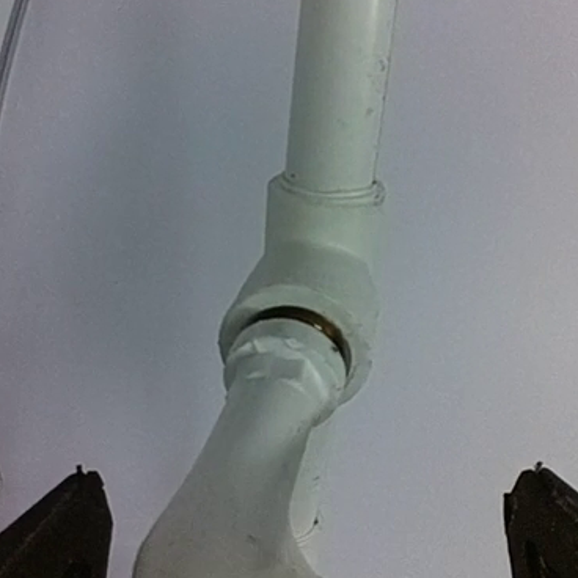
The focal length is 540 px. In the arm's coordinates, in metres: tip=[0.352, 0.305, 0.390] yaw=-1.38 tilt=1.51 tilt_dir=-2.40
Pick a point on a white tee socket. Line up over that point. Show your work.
White tee socket: pixel (311, 266)
Spot straight below the gripper: (292, 503)
Gap right in the picture ≈ 0.047 m
Gap up in the picture ≈ -0.037 m (measured in the arm's xy plane; from this camera angle, the point appears above the landing spot)
Picture right, in the arm's axes = (cos(yaw), sin(yaw)) = (cos(-1.38), sin(-1.38)) = (0.190, -0.982)
Picture up, in the arm's axes = (-sin(yaw), cos(yaw)) = (0.982, 0.190)
Move = gap right × picture right + gap up × picture up = 0.047 × (0.190, -0.982) + (-0.037) × (0.982, 0.190) = (-0.027, -0.053) m
New position = tip + move = (0.352, 0.305) + (-0.027, -0.053) = (0.325, 0.252) m
Length of the move = √((-0.027)² + (-0.053)²) = 0.059 m
Lined up before the move (within 0.02 m)? 0.059 ≥ 0.02, so no
